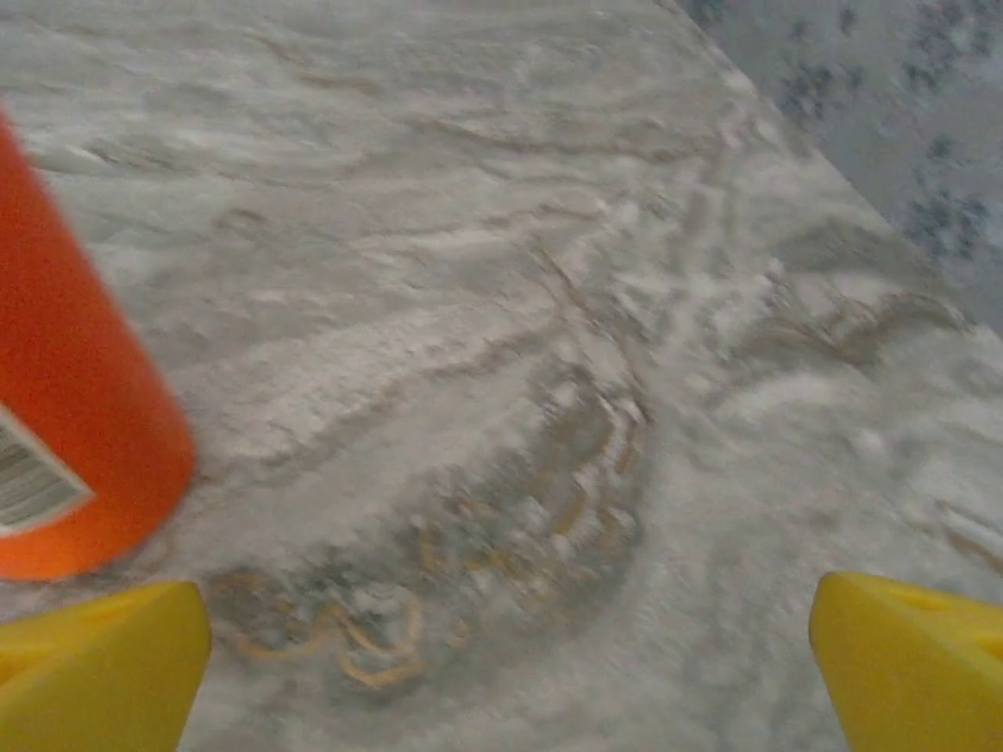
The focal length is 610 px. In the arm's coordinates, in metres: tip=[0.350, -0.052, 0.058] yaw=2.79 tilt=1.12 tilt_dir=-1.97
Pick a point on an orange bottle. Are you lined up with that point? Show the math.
Orange bottle: at (96, 437)
Where the gripper would land if lowered vertically: (493, 674)
Error right in the picture ≈ -0.074 m
Error up in the picture ≈ 0.029 m
Picture right, in the arm's axes = (cos(yaw), sin(yaw)) = (cos(2.79), sin(2.79)) = (-0.939, 0.344)
Picture up, in the arm's axes = (-sin(yaw), cos(yaw)) = (-0.344, -0.939)
Move = error right · picture right + error up · picture up = -0.074 · (-0.939, 0.344) + 0.029 · (-0.344, -0.939) = (0.060, -0.053) m
Target = tip + move = (0.350, -0.052) + (0.060, -0.053) = (0.410, -0.105) m
Length of the move = √(0.060² + (-0.053)²) = 0.080 m
Lined up (within 0.02 m)? 0.080 ≥ 0.02, so no
